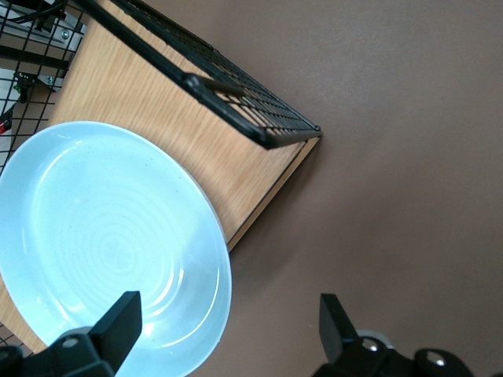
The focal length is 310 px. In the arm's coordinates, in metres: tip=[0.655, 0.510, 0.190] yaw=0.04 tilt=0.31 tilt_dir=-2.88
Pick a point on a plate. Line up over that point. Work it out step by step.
Plate: pixel (103, 251)
Going straight down, the gripper lands at: (293, 211)
Offset right in the picture ~ -0.110 m
Offset up in the picture ~ 0.006 m (measured parallel to the ground, though from here the point appears below the landing spot)
Picture right, in the arm's axes = (cos(yaw), sin(yaw)) = (cos(0.04), sin(0.04)) = (0.999, 0.040)
Picture up, in the arm's axes = (-sin(yaw), cos(yaw)) = (-0.040, 0.999)
Move = offset right * picture right + offset up * picture up = -0.110 * (0.999, 0.040) + 0.006 * (-0.040, 0.999) = (-0.110, 0.002) m
New position = tip + move = (0.655, 0.510) + (-0.110, 0.002) = (0.545, 0.512) m
Distance to move = sqrt((-0.110)**2 + 0.002**2) = 0.110 m
Already lined up (within 0.02 m)? 0.110 >= 0.02, so no
